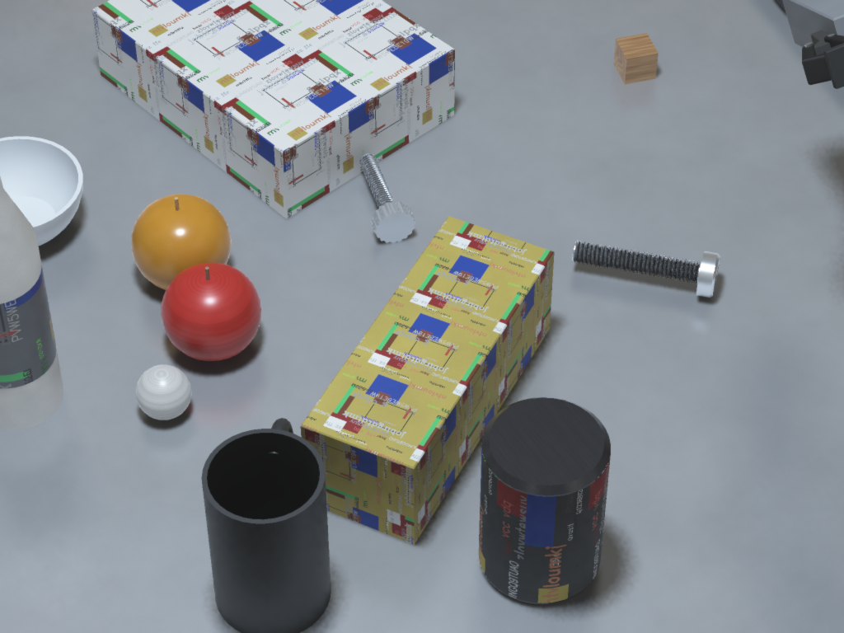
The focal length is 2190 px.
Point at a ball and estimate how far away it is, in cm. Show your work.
Location: (163, 392)
Edge pixels: (151, 367), (175, 416)
Span in the image = √((175 − 151)² + (416 − 367)²) = 55 px
Physical span ≈ 3.5 cm
Depth = focal length × physical span / span in the image = 2190 × 3.5 / 55 = 139.4 cm
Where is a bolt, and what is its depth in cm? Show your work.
Location: (652, 264)
Edge pixels: (572, 252), (716, 276)
Span in the image = √((716 − 572)² + (276 − 252)²) = 146 px
Physical span ≈ 9.9 cm
Depth = focal length × physical span / span in the image = 2190 × 9.9 / 146 = 148.5 cm
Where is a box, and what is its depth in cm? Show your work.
Location: (279, 84)
Edge pixels: (145, 109), (453, 109)
Span in the image = 453 − 145 = 308 px
Physical span ≈ 22.7 cm
Depth = focal length × physical span / span in the image = 2190 × 22.7 / 308 = 161.4 cm
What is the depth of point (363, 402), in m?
1.320
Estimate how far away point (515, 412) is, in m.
1.266
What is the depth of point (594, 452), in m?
1.245
